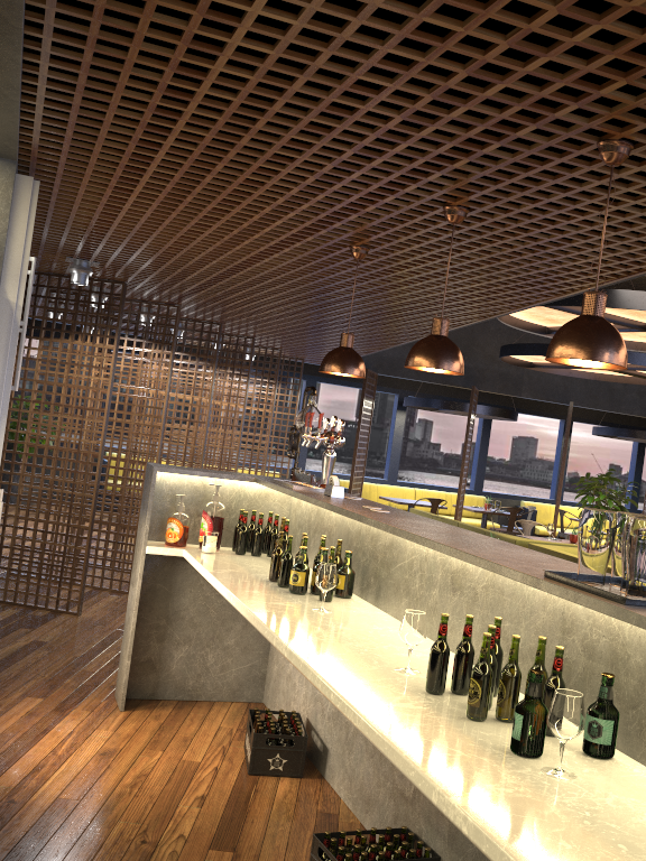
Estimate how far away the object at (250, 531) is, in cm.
601.7
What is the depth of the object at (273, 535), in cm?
591.8
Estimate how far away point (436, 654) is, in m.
3.14
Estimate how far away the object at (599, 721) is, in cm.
272.8
